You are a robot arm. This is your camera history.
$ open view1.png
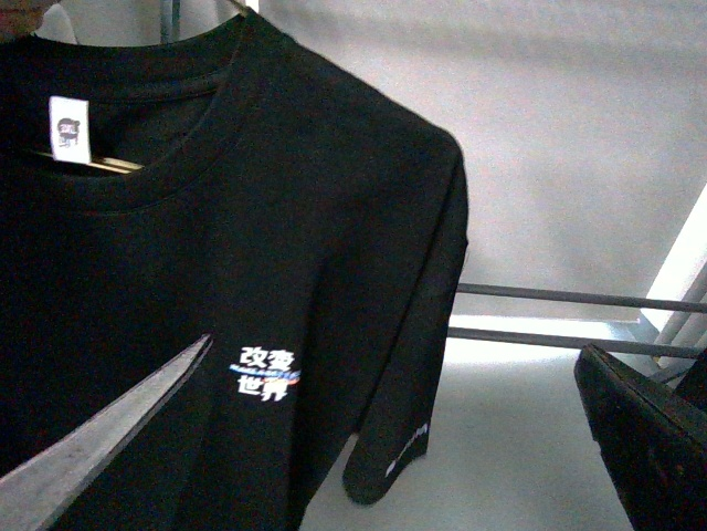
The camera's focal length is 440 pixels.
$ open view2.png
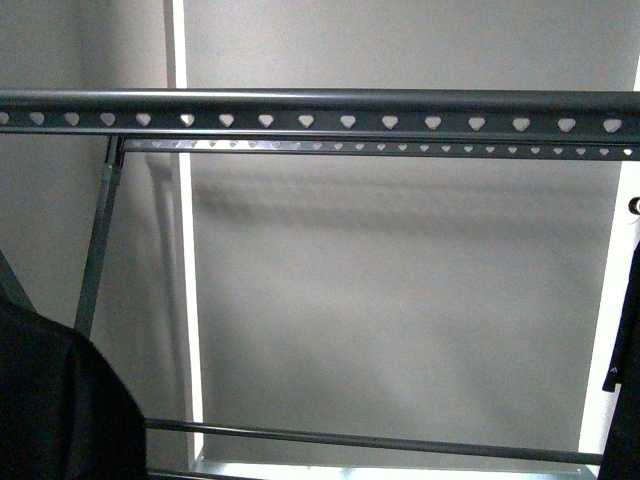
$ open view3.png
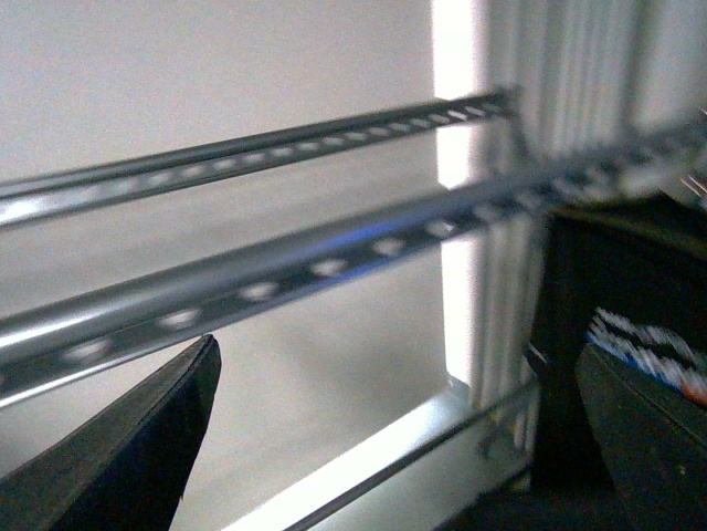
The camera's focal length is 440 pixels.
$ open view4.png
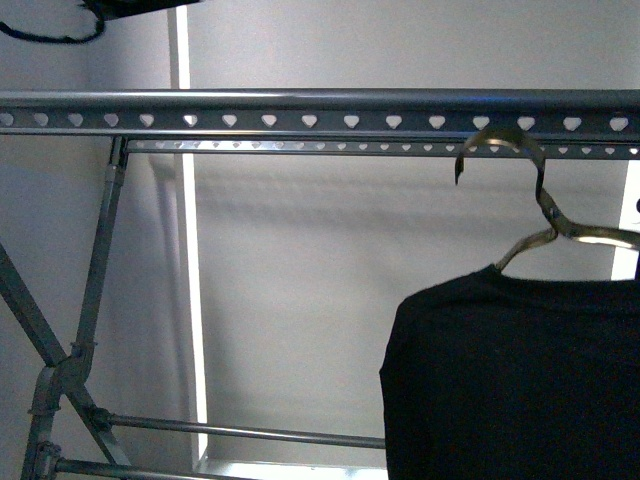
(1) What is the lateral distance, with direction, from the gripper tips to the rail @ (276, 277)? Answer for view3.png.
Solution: 6.6 cm left.
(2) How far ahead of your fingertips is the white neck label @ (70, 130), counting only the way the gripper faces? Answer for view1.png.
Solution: 15.8 cm.
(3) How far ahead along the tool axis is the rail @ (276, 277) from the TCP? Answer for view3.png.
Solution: 19.9 cm.
